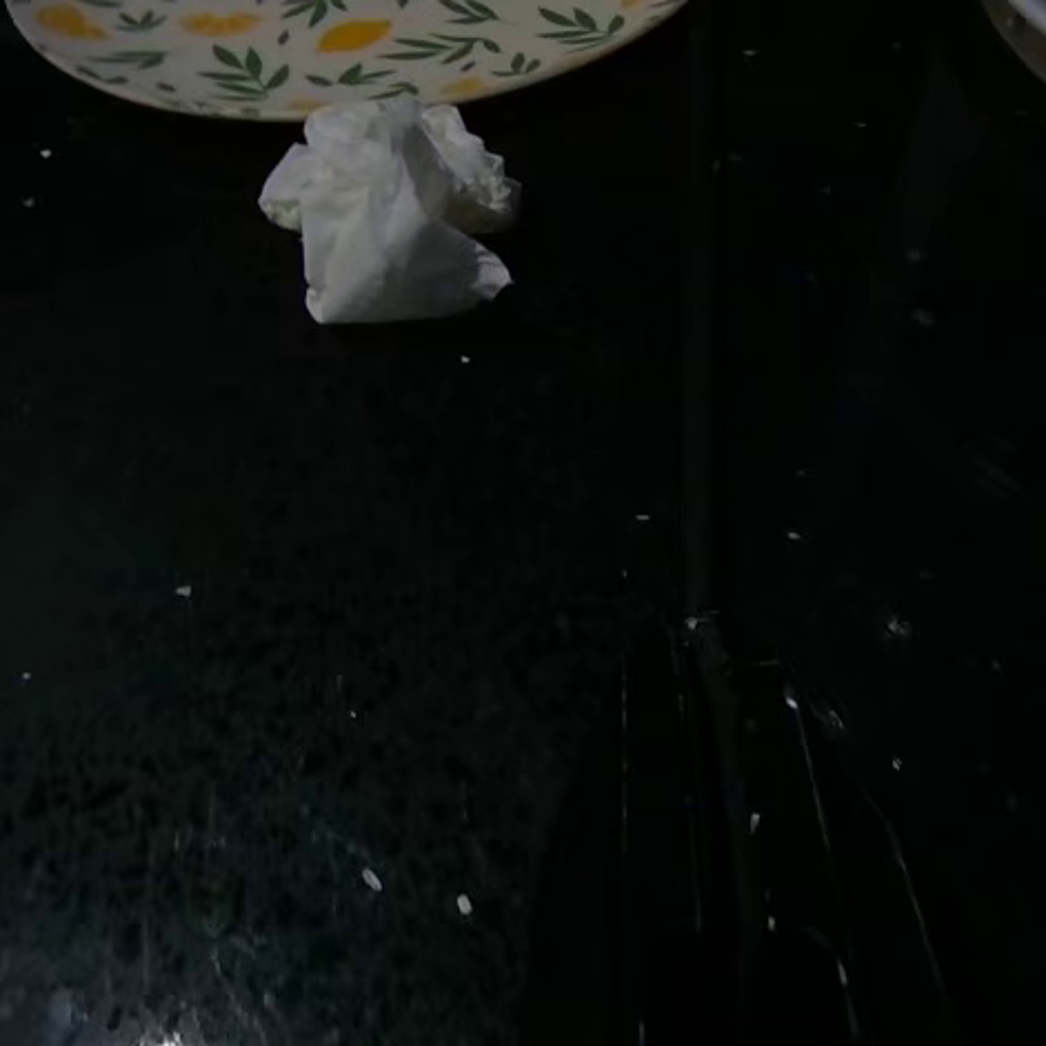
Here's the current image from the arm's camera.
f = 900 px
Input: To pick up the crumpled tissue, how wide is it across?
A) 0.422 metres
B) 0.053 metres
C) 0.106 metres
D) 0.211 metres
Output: B
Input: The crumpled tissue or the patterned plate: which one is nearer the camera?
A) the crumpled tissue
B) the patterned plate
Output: A
